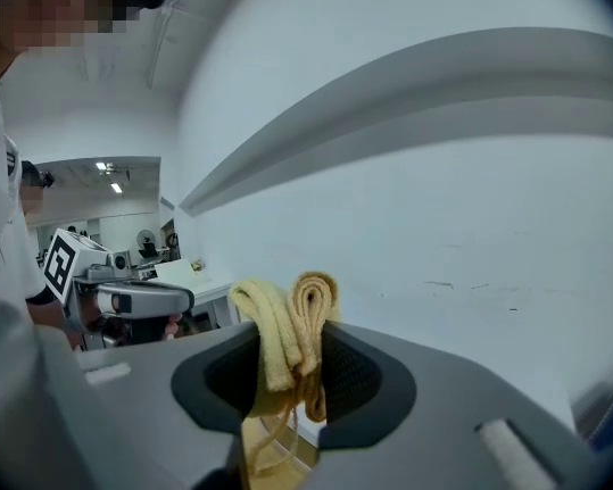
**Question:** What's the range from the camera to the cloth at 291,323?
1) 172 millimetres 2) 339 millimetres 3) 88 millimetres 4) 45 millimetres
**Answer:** 3)

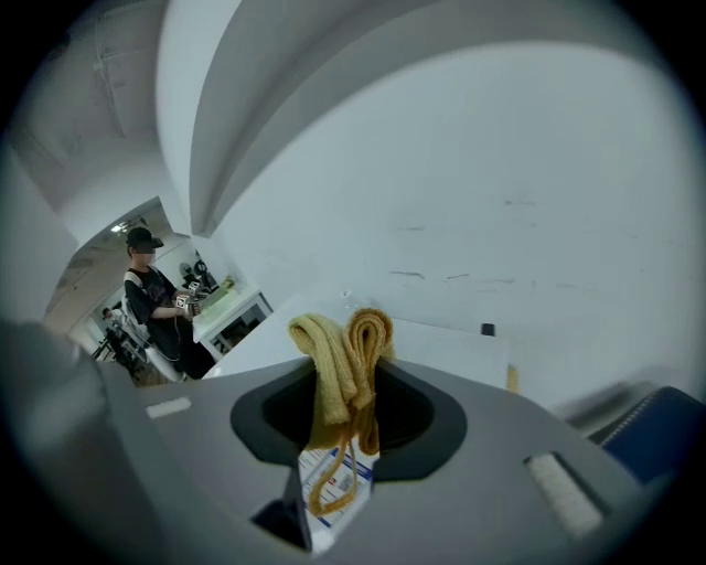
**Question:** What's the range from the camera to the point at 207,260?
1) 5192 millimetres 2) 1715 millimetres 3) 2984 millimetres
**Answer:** 2)

